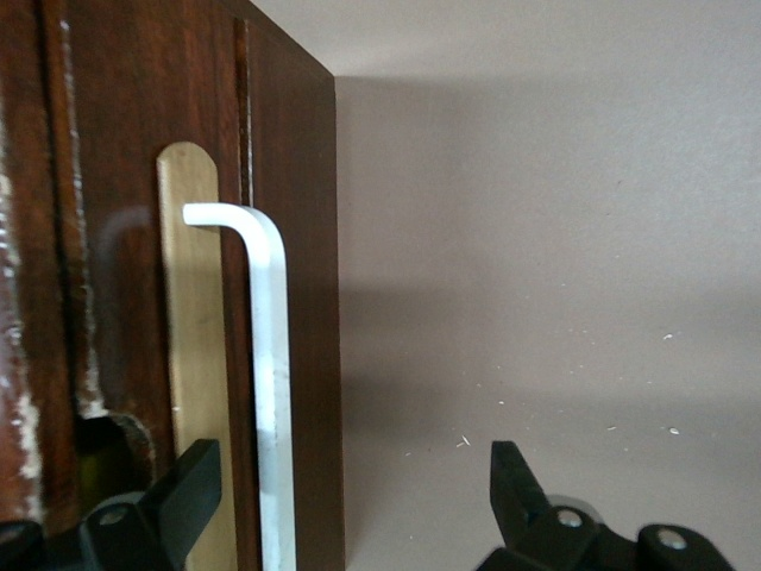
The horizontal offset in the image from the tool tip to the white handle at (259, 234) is 1.2 in left.
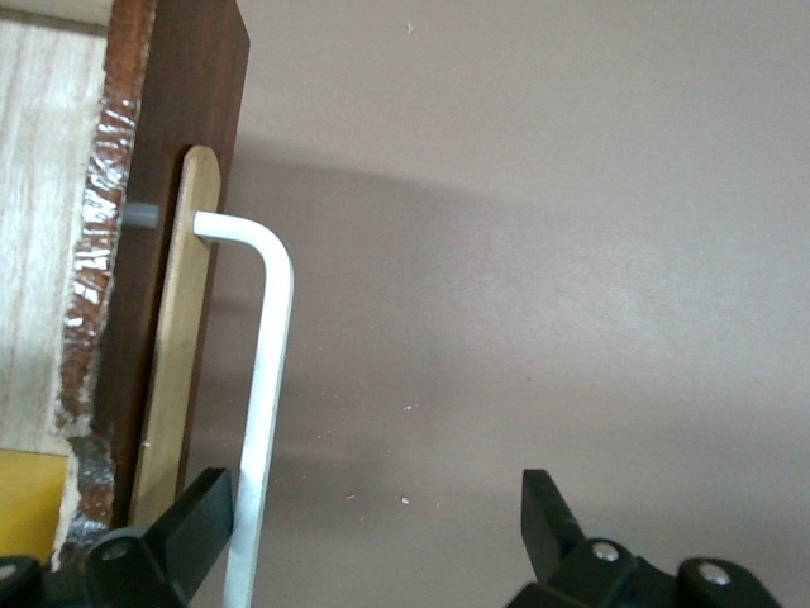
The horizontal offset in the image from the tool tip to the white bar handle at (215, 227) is 1.9 in left.
